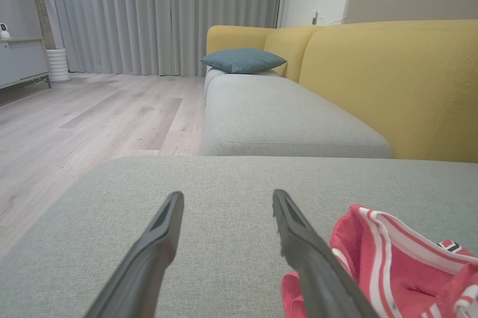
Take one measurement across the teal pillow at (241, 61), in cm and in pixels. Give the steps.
Real span ≈ 65.4 cm
Endpoints: (200, 61), (286, 61)
Span in the image = 286 - 200 = 86 px
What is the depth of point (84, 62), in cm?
330.8
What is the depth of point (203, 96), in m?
2.40
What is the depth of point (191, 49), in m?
3.33
